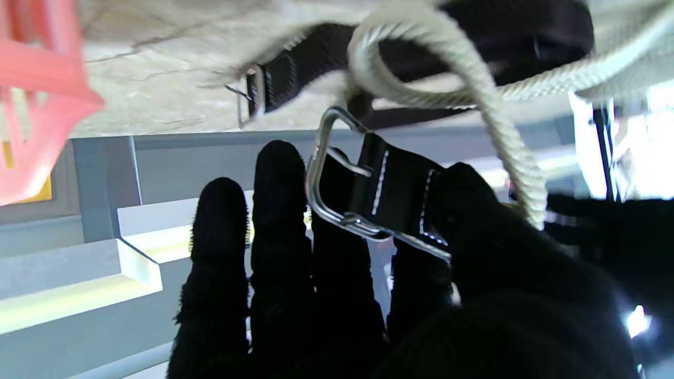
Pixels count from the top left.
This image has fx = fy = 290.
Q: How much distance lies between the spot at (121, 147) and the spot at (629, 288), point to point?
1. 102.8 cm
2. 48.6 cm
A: 2. 48.6 cm
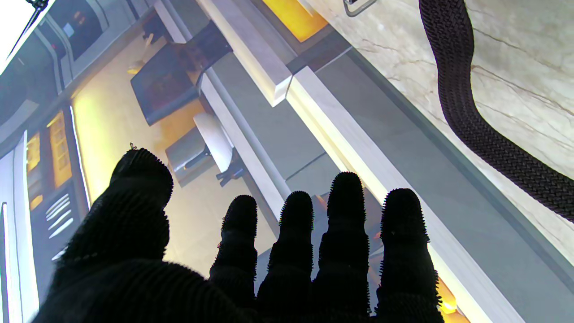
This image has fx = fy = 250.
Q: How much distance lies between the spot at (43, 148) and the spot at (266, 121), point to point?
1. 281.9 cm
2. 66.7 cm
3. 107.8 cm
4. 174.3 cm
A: 2. 66.7 cm
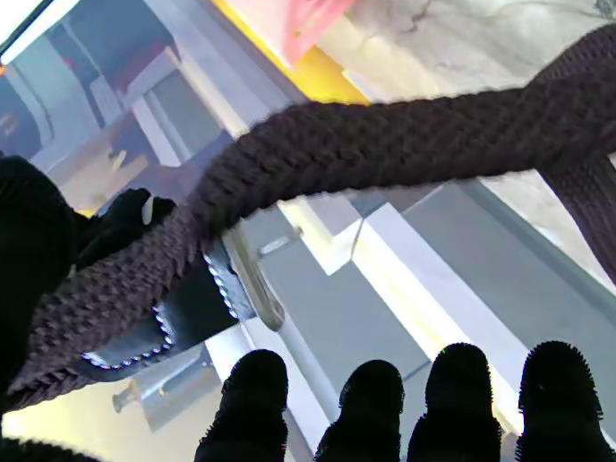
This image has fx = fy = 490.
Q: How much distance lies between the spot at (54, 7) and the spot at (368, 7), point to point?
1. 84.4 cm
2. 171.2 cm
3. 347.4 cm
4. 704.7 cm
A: 1. 84.4 cm
